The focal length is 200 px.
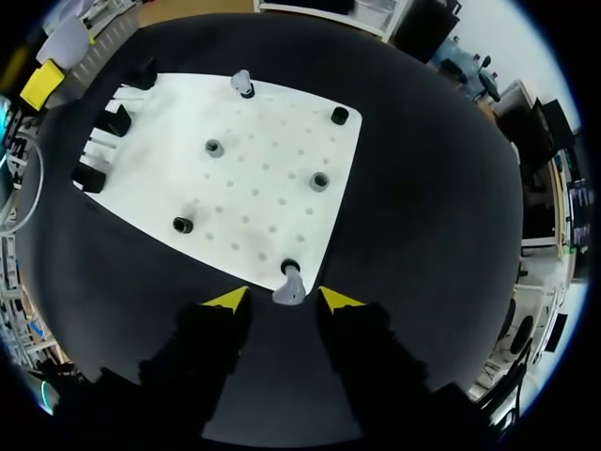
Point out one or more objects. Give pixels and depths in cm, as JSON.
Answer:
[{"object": "pale earbud", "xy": [289, 290], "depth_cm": 10.0}]

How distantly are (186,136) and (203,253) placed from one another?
0.315 feet

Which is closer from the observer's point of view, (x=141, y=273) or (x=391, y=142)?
(x=141, y=273)

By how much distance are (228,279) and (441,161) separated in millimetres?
230

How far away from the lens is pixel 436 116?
164mm

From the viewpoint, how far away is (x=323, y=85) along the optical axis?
158 millimetres

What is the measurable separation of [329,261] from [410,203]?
8.9 centimetres

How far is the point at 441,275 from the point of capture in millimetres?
145

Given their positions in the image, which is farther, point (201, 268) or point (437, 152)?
point (437, 152)

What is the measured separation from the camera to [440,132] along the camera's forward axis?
0.16 meters

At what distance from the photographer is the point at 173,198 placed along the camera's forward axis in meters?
0.13

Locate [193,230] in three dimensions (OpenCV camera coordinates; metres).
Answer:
(-0.069, 0.009, 0.132)

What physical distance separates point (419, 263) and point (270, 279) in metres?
0.13

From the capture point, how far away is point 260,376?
0.13 meters

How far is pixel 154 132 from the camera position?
0.14 metres

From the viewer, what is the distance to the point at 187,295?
5.24 inches

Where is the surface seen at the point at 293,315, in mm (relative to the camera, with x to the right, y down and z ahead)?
(3, 72, 136)
